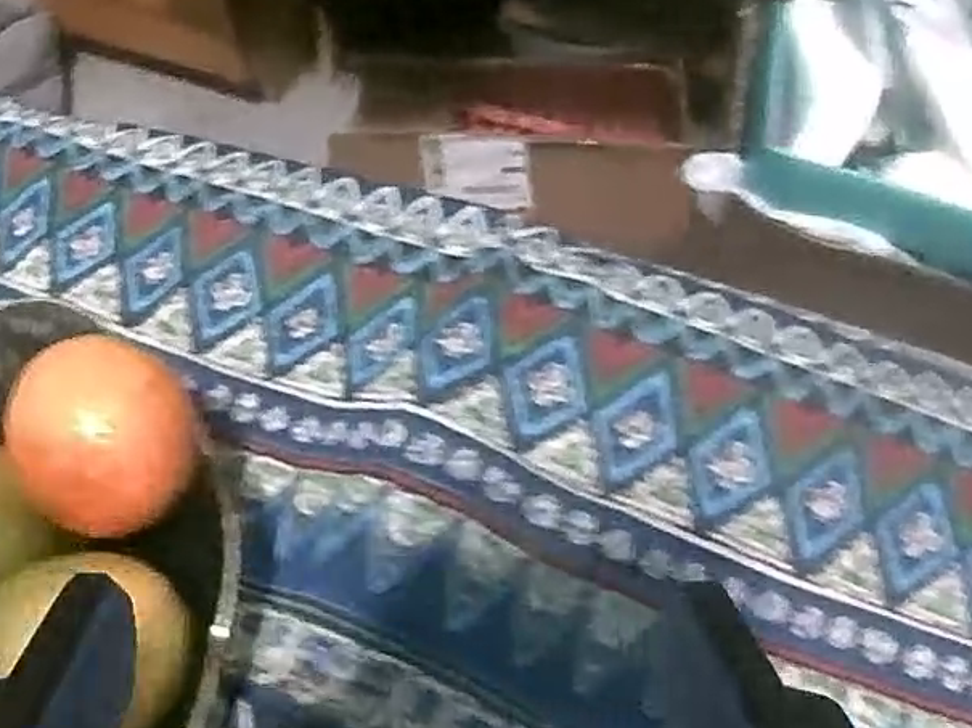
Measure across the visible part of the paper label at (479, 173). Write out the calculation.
True span ≈ 7.6 cm
Edges: (424, 173), (529, 173)
Apparent span = 529 - 424 = 105 px
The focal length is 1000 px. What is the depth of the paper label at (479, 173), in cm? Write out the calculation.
Depth = focal length × true span / apparent span = 1000 × 7.6 / 105 = 72.4 cm
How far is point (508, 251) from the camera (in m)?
0.365
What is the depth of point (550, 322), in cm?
35.4
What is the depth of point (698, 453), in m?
0.330
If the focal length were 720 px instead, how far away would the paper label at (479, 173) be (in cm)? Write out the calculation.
Depth = focal length × true span / apparent span = 720 × 7.6 / 105 = 52.1 cm
